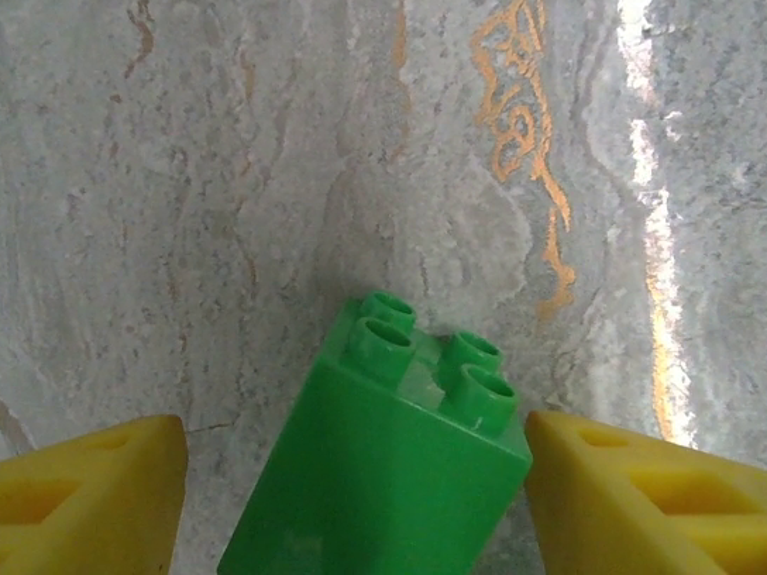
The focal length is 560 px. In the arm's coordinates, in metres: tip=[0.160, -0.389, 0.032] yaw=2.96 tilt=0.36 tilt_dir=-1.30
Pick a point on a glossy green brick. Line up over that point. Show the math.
Glossy green brick: pixel (379, 477)
Going straight down, the gripper lands at: (351, 445)
Offset right in the image ≈ 0.007 m
Offset up in the image ≈ 0.005 m (as if seen from straight overhead; perspective puts the point's pixel below the landing spot)
Image right, in the arm's axes = (cos(yaw), sin(yaw)) = (cos(2.96), sin(2.96)) = (-0.984, 0.181)
Image up, in the arm's axes = (-sin(yaw), cos(yaw)) = (-0.181, -0.984)
Move = offset right × image right + offset up × image up = 0.007 × (-0.984, 0.181) + 0.005 × (-0.181, -0.984) = (-0.008, -0.004) m
New position = tip + move = (0.160, -0.389) + (-0.008, -0.004) = (0.152, -0.393) m
Length of the move = √((-0.008)² + (-0.004)²) = 0.009 m
Lined up already (within 0.02 m)? 0.009 < 0.02, so yes
